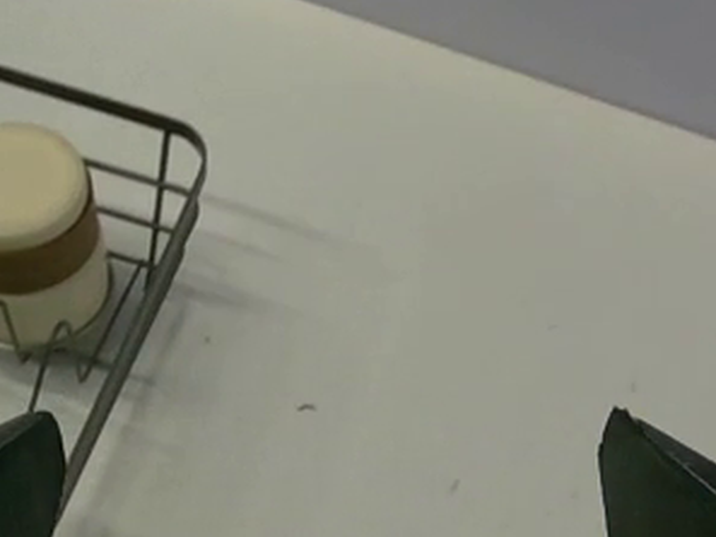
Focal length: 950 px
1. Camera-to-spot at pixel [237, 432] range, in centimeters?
Roughly 46.7 centimetres
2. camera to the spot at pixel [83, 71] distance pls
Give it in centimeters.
Roughly 58.7 centimetres
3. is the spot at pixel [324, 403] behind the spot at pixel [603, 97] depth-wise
Nope
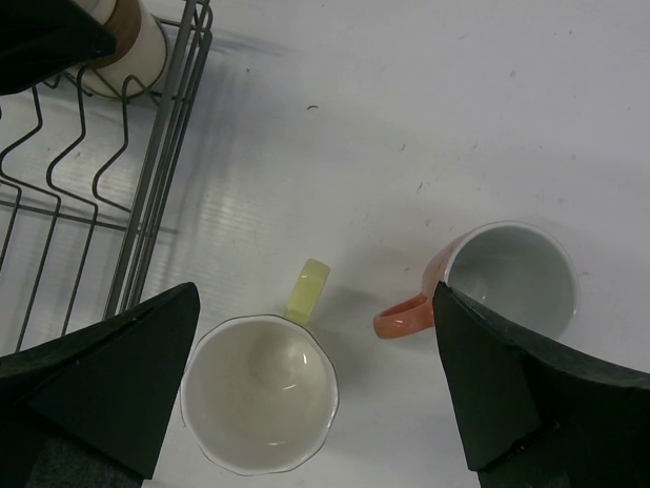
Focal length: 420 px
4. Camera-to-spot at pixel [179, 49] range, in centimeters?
Roughly 23.4 centimetres
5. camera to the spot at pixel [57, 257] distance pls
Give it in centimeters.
Roughly 32.7 centimetres
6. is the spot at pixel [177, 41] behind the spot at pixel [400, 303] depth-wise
Nope
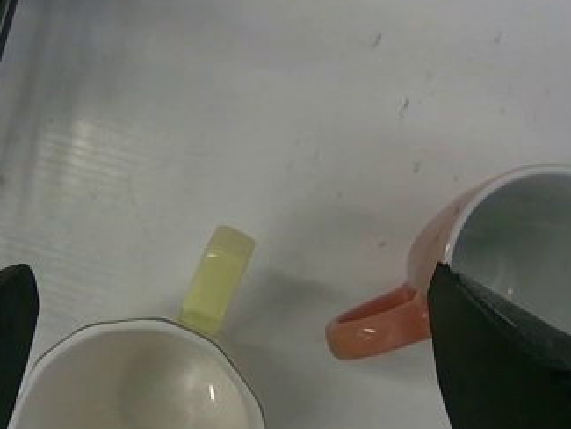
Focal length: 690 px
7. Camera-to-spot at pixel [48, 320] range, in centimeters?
Roughly 32.3 centimetres
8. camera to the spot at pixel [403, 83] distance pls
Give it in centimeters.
Roughly 34.8 centimetres
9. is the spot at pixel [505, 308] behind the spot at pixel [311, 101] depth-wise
Nope
